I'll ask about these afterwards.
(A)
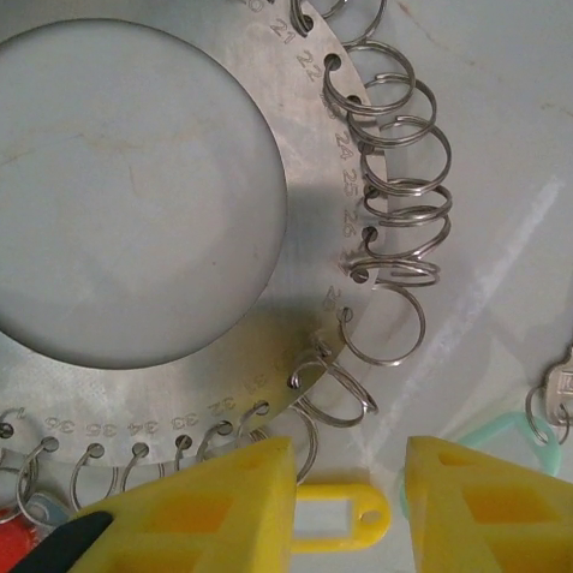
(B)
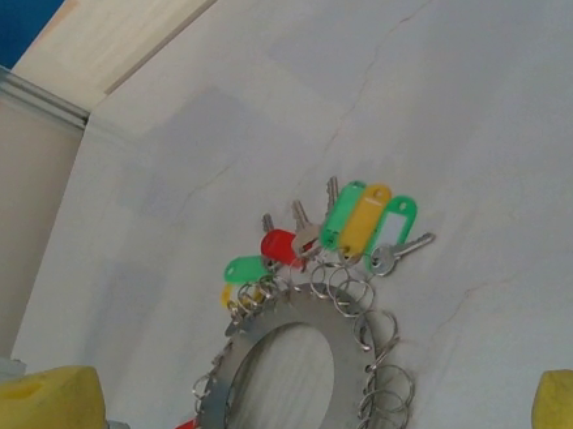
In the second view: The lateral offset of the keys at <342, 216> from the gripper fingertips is 17 mm to the right.
